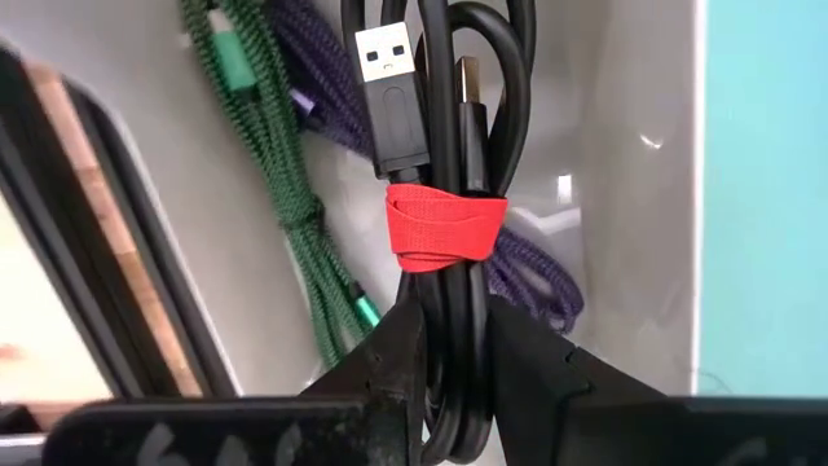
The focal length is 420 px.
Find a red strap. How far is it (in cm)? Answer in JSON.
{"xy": [446, 220], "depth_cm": 8.7}
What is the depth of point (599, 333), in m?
0.179
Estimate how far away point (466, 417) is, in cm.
9.3
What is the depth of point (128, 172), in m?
0.169
